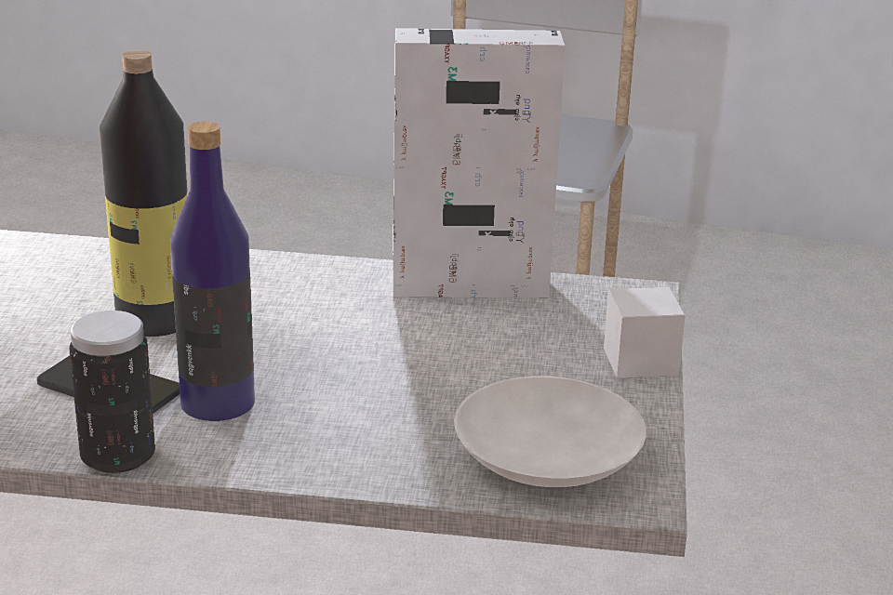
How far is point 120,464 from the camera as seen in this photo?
4.688 feet

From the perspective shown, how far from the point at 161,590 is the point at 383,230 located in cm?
153.4

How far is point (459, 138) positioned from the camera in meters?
1.689

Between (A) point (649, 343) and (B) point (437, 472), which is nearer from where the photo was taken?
(B) point (437, 472)

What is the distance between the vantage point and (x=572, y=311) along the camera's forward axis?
5.764 feet

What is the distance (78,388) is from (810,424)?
6.742ft

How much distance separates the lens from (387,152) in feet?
13.719

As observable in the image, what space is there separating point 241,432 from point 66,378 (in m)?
0.209

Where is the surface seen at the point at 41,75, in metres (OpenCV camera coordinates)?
(-1.172, -0.642, 4.379)

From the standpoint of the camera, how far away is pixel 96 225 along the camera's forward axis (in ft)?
12.834

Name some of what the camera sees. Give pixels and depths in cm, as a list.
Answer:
- bottle (211,290): 145.8 cm
- jar (112,391): 139.2 cm

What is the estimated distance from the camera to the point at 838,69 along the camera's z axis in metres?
3.742

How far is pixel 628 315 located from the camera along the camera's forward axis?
5.220ft

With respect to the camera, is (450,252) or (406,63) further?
(450,252)

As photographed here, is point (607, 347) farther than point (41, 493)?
Yes

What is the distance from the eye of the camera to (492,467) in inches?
55.25

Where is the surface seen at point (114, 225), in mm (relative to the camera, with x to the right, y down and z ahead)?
(-357, -78, 1629)

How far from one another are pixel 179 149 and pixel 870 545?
1.680m
